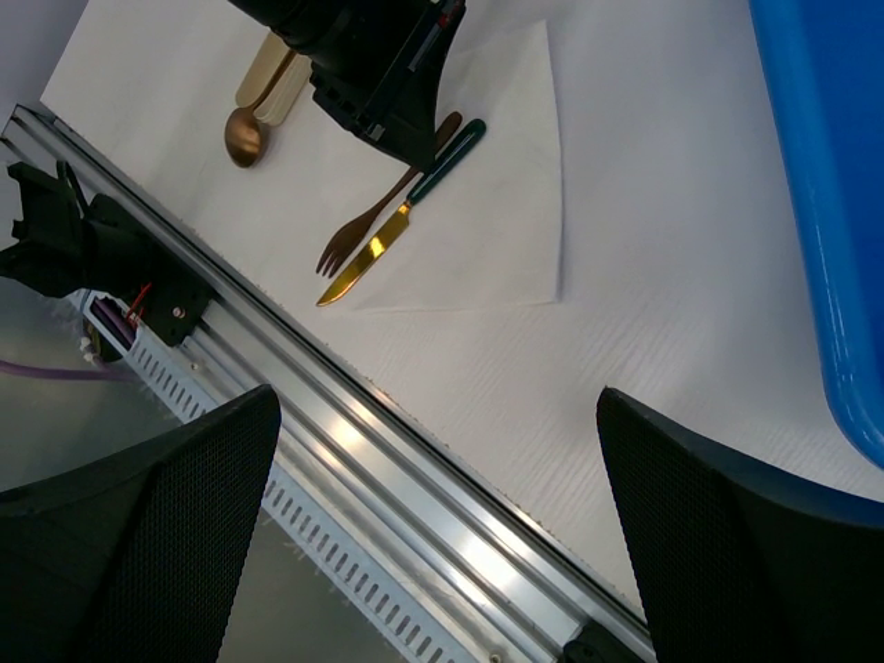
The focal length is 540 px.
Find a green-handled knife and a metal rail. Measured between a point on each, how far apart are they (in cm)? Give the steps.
Green-handled knife: pixel (362, 263), depth ≈ 43.8 cm
Metal rail: pixel (415, 484), depth ≈ 40.6 cm
Offset across the image ≈ 17.5 cm
Depth offset = 43.8 - 40.6 = 3.2 cm
Straight-line distance = sqrt(offset across the image^2 + depth offset^2) = sqrt(17.5^2 + 3.2^2) = 17.8 cm
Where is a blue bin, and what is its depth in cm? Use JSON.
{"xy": [829, 207], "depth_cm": 21.2}
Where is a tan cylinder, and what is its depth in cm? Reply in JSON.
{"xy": [260, 73], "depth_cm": 48.1}
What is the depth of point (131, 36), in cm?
58.2
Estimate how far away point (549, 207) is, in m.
0.383
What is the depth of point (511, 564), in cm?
37.2
